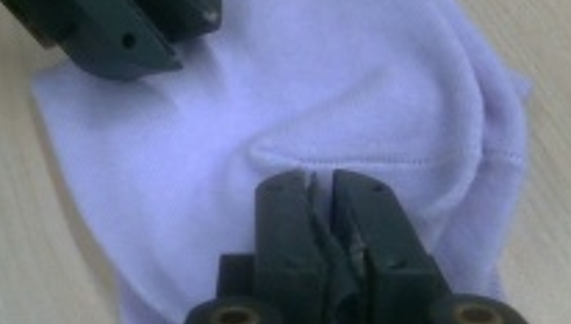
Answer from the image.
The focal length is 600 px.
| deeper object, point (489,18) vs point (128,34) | Point (489,18) |
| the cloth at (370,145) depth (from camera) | 101 mm |
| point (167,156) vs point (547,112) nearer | Point (167,156) |
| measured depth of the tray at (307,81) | No tray in this image |
